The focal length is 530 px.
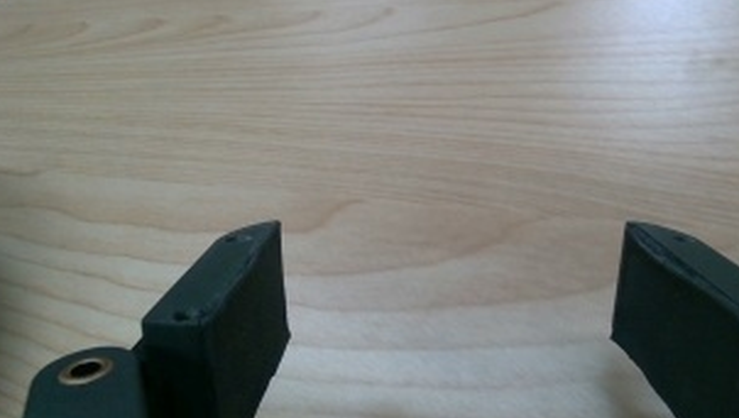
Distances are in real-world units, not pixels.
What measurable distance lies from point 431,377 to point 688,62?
12.4cm

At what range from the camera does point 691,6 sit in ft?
0.562

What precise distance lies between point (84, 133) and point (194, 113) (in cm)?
5.0

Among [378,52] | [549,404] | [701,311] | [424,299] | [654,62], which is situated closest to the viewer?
[701,311]

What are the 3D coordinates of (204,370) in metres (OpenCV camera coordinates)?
(-0.021, 0.020, 0.068)

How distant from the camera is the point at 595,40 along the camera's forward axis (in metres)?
0.174

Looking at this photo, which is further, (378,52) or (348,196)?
(378,52)

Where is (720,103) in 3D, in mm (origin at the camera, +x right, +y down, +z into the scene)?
(100, -30, 145)

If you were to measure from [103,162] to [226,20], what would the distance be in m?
0.086

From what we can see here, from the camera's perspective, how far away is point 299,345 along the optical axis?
137mm

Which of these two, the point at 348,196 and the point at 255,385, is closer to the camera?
the point at 255,385

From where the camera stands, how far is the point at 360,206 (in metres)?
0.160

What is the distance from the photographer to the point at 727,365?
0.065 meters

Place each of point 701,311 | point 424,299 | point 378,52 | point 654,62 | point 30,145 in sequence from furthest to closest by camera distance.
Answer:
1. point 30,145
2. point 378,52
3. point 654,62
4. point 424,299
5. point 701,311

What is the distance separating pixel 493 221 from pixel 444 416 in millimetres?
54

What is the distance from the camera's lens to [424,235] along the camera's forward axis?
0.147 metres

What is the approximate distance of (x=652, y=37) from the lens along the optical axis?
0.167 m

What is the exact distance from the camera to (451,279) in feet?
0.447

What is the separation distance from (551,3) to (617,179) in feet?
0.280

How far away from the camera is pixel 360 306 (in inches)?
5.47

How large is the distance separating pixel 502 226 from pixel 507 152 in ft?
0.086

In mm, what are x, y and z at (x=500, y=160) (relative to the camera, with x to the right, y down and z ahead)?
(39, -14, 155)
